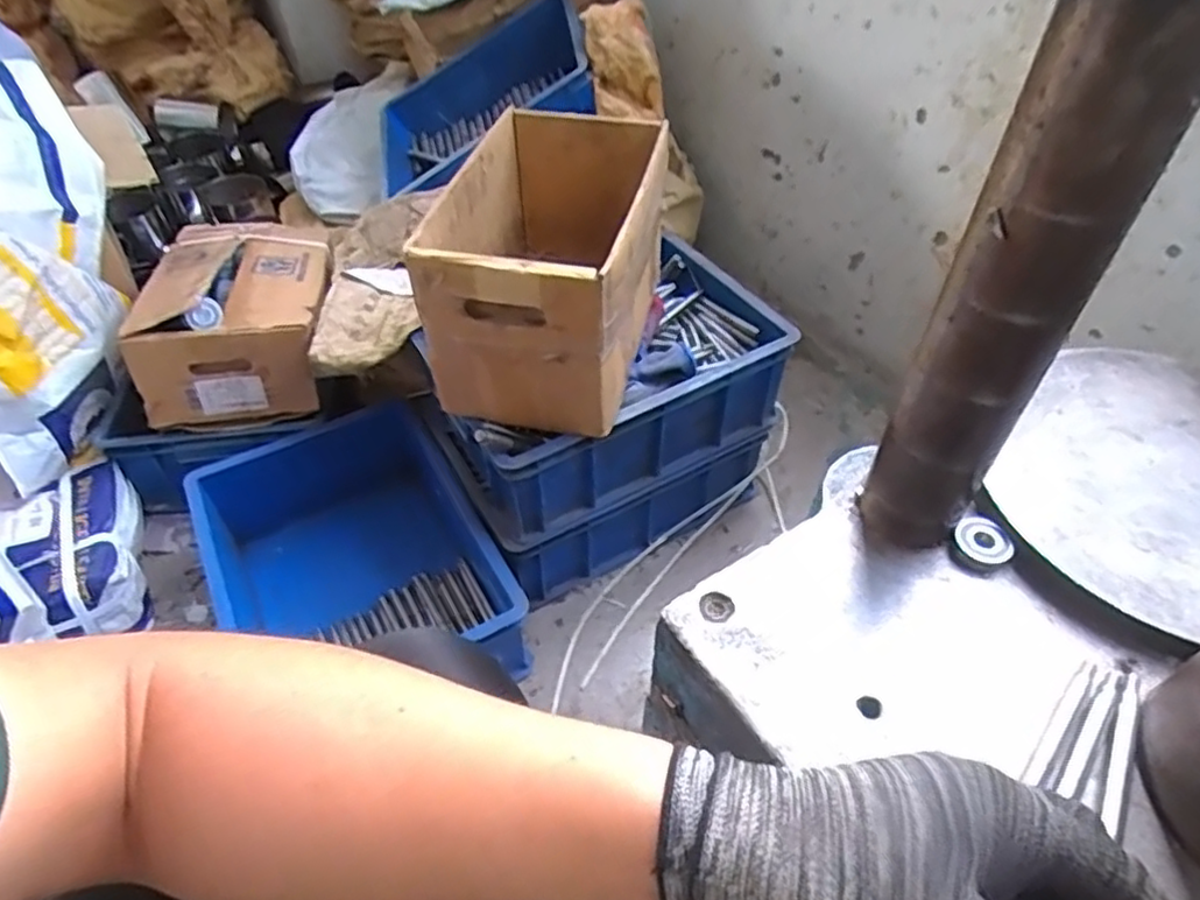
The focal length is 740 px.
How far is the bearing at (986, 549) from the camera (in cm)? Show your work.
Opposite edges: (950, 546), (1014, 546)
Real span ≈ 4.2 cm
Span in the image = 1014 − 950 = 64 px
Distance from the camera = focal length × real span ÷ span in the image = 740 × 4.2 ÷ 64 = 48.6 cm
